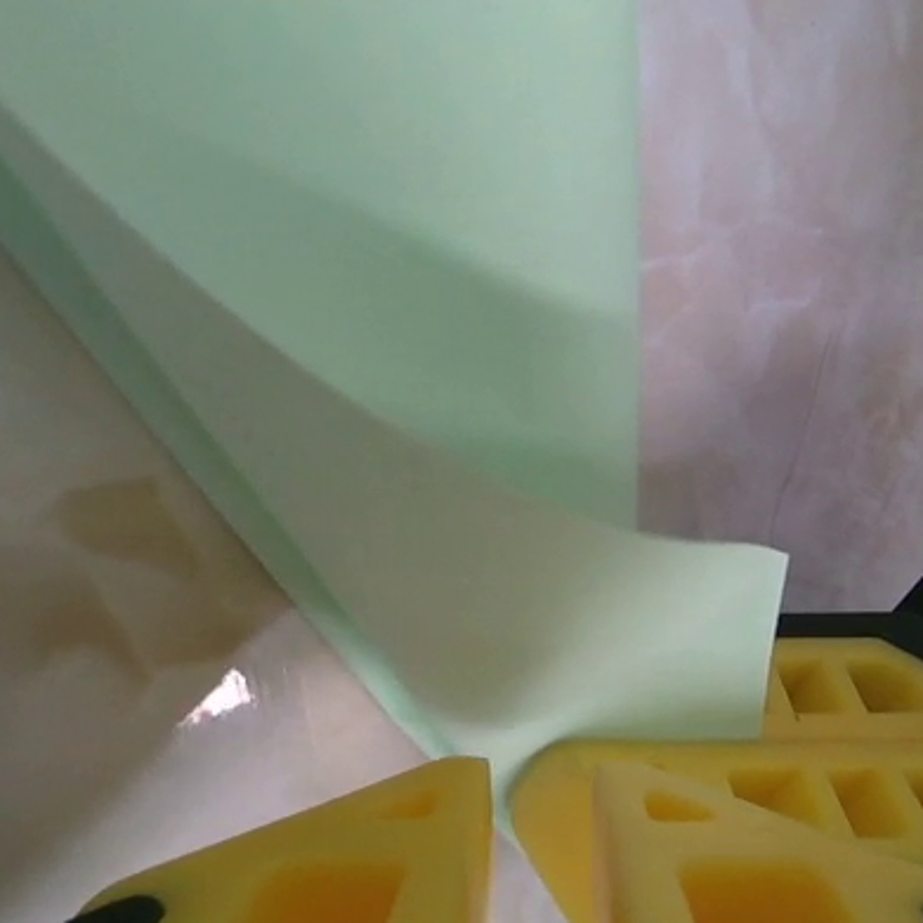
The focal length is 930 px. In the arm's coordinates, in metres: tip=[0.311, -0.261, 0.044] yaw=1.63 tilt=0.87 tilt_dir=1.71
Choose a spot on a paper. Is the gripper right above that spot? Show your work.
Paper: at (343, 246)
Where the gripper would land: (370, 697)
Error right in the picture ≈ 0.002 m
Error up in the picture ≈ 0.053 m
Picture right, in the arm's axes = (cos(yaw), sin(yaw)) = (cos(1.63), sin(1.63)) = (-0.059, 0.998)
Picture up, in the arm's axes = (-sin(yaw), cos(yaw)) = (-0.998, -0.059)
Move = error right × picture right + error up × picture up = 0.002 × (-0.059, 0.998) + 0.053 × (-0.998, -0.059) = (-0.053, -0.001) m
New position = tip + move = (0.311, -0.261) + (-0.053, -0.001) = (0.258, -0.262) m
Length of the move = √((-0.053)² + (-0.001)²) = 0.053 m
Lined up (within 0.02 m)? 0.053 ≥ 0.02, so no
